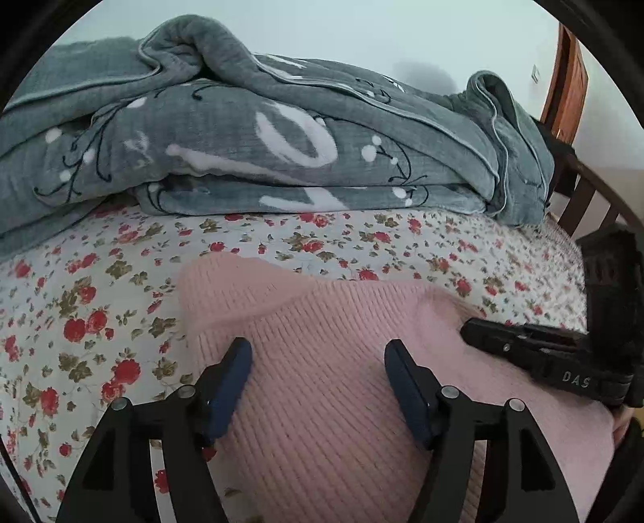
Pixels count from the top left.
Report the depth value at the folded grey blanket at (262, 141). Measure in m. 0.199
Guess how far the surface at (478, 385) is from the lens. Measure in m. 0.116
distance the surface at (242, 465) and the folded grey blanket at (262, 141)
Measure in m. 0.237
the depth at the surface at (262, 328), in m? 0.127
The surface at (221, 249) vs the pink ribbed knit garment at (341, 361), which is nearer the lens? pink ribbed knit garment at (341, 361)
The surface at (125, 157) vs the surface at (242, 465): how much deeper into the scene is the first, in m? 0.076
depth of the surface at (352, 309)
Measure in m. 0.147
